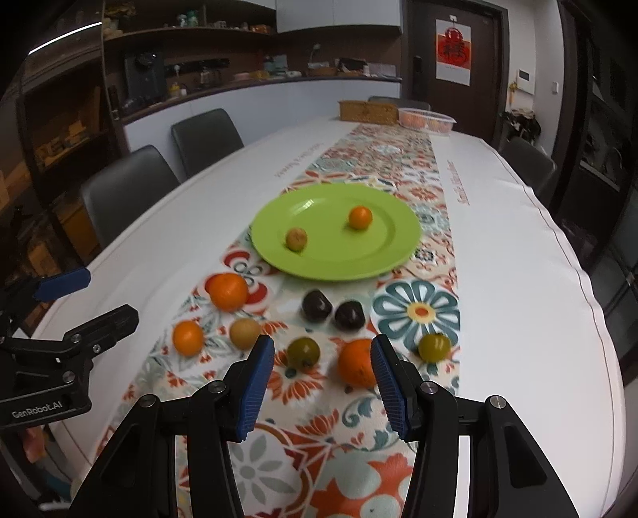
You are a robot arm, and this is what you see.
- How much is the distance from point (507,163) to point (206,82) in cm? Tell me briefly.
- About 180.1 cm apart.
- Pick the farther one: point (477,120) or point (206,82). Answer in a sentence.
- Point (477,120) is more distant.
- How far from the camera would you say point (144,191) is in cm? Tell me briefly.
- Close to 69.1 cm.
- Seen from the camera, which is farther off, point (138,314) or point (292,391)? Answer in a sentence.
- My answer is point (138,314).
- In three-dimensional space, how far apart are point (292,391) and point (138,314) in cm? Tell me briefly.
- About 21.4 cm, straight-line.
